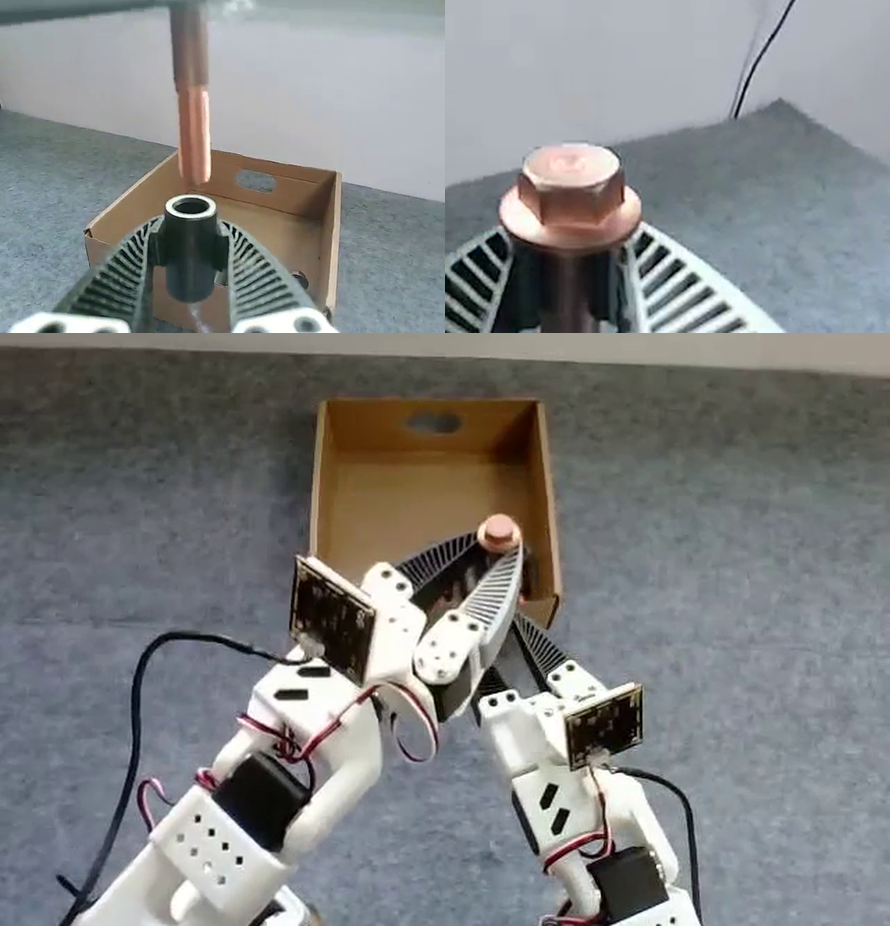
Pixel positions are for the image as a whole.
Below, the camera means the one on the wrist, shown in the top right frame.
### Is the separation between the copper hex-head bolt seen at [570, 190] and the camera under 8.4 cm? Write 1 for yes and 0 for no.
0

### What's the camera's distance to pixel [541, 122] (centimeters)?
Roughly 59 cm.

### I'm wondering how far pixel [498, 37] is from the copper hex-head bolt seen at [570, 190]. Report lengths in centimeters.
Roughly 43 cm.

